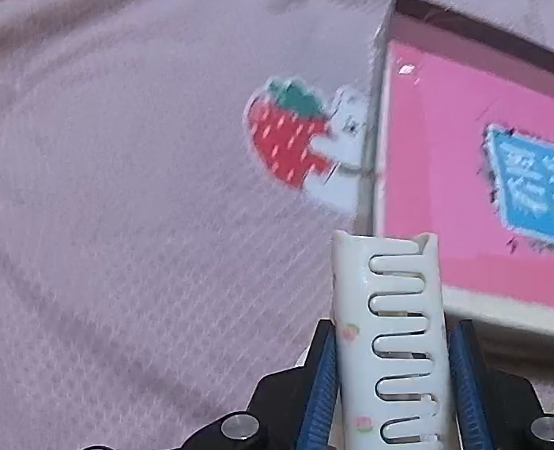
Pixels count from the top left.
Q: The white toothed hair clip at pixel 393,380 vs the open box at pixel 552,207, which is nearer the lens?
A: the white toothed hair clip
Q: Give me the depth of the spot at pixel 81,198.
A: about 8.1 in
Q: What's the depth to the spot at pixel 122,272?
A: about 7.5 in
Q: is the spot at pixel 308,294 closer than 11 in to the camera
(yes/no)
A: yes
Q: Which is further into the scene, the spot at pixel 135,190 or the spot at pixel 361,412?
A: the spot at pixel 135,190
